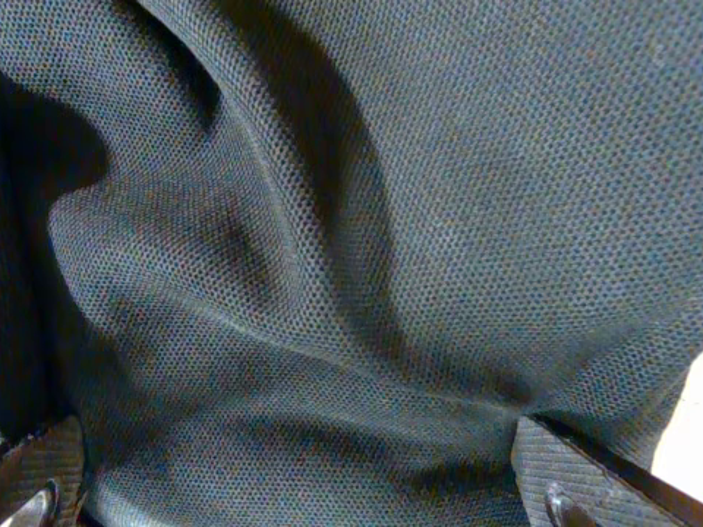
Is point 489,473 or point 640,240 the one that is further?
point 489,473

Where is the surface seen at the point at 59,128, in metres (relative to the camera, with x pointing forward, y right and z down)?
(0.089, -0.058, -0.027)

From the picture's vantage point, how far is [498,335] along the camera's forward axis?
8.4 cm

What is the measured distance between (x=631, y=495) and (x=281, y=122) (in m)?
0.074

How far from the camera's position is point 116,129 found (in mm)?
87

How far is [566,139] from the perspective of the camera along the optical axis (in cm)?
7.4

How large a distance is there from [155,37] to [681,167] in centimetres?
8.6

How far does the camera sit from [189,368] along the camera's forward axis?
0.305 ft

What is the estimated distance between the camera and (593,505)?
75 millimetres

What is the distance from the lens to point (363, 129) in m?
0.082

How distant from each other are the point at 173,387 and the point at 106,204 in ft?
0.130

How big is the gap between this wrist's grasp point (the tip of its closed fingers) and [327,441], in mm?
4

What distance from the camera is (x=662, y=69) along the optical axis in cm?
7.0

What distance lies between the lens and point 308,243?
0.081 meters

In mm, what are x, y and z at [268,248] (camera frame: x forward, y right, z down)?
(85, -15, -3)

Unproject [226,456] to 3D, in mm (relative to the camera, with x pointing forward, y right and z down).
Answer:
(97, -26, 40)

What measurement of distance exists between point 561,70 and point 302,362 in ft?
0.213

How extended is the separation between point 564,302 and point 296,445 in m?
0.057

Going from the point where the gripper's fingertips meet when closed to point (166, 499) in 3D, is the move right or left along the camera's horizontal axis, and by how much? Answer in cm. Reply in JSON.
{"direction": "left", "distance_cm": 3.1}

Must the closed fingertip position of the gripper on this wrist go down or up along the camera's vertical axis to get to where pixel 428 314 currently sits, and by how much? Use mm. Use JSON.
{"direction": "up", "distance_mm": 26}

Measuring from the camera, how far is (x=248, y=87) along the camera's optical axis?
0.249 feet

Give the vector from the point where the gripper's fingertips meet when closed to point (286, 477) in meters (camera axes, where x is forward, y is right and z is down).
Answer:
(0.001, -0.005, 0.009)

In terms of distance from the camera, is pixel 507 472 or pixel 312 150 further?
pixel 507 472

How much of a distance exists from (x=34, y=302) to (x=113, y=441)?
3.4 centimetres

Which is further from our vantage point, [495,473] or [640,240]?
[495,473]
